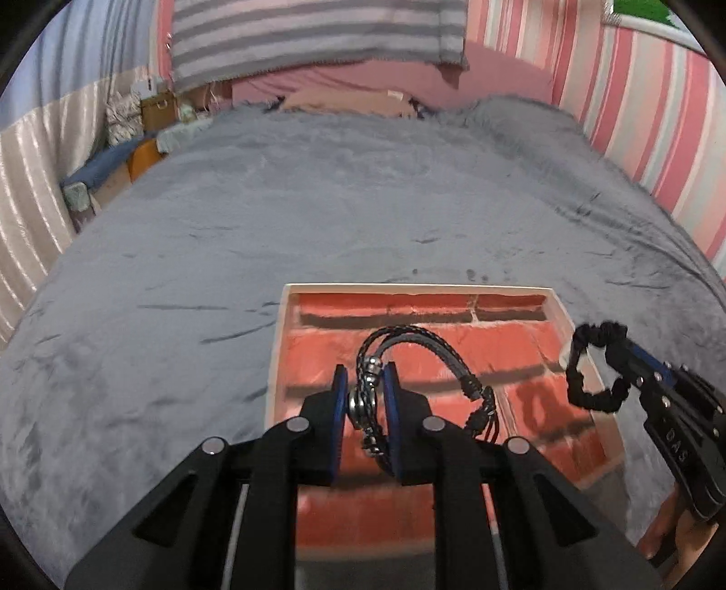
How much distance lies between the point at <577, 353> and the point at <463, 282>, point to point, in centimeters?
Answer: roughly 20.0 cm
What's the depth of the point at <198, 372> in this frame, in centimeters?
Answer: 23.4 cm from the camera.
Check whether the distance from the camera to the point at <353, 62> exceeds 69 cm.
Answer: Yes
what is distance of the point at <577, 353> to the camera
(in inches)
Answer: That's 6.5 in.
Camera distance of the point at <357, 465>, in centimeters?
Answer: That's 19.4 cm.
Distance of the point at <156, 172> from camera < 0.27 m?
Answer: No
